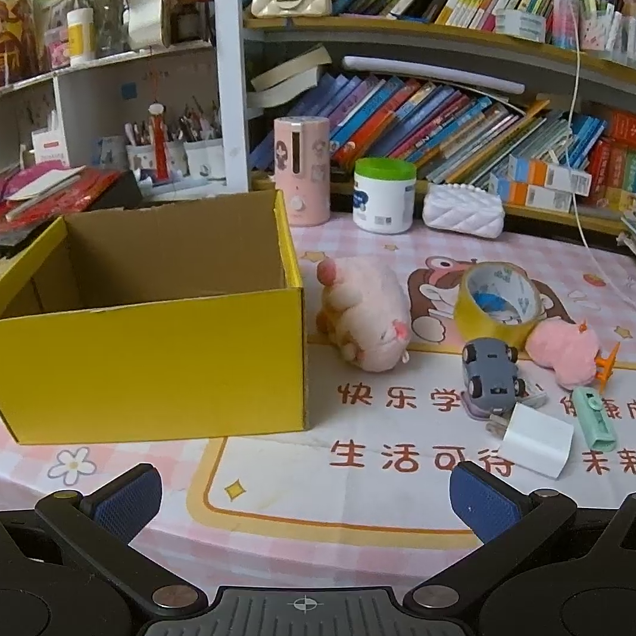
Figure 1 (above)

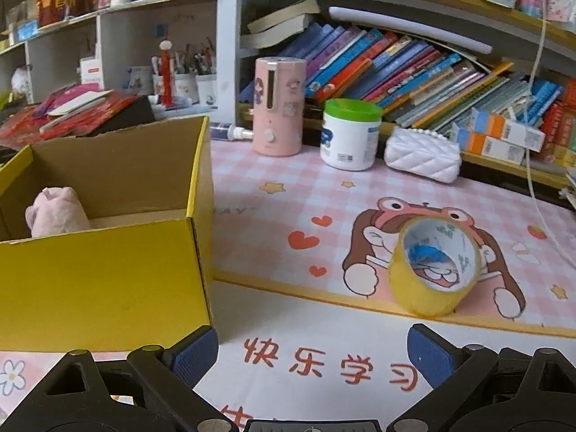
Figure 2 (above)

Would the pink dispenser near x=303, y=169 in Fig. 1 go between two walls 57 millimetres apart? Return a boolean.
false
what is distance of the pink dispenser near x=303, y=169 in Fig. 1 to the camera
597 millimetres
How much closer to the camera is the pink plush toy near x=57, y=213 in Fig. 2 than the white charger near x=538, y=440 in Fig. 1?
63 millimetres
